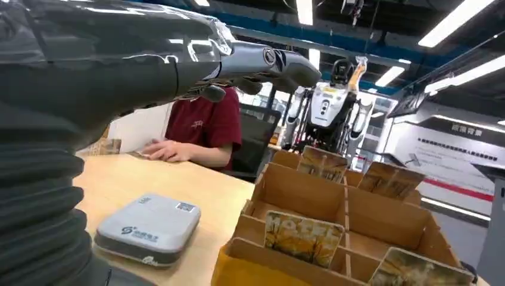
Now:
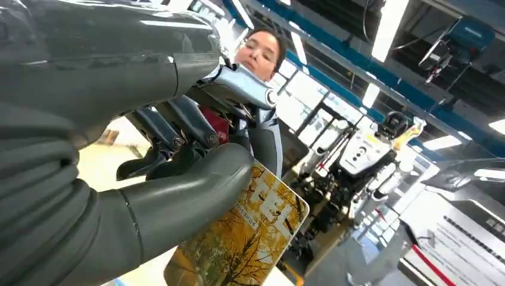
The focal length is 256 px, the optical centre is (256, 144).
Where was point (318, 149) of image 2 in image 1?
[289, 119]
